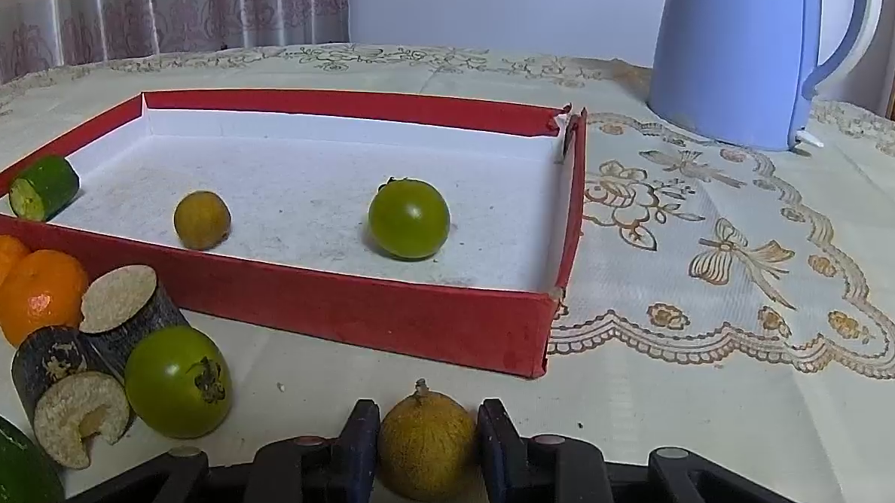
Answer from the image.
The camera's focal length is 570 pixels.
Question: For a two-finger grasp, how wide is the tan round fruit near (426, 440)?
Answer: The tan round fruit near (426, 440): about 0.024 m.

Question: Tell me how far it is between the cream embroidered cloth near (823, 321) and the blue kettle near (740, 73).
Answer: ~0.263 m

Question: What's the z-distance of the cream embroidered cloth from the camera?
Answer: Roughly 0.217 m.

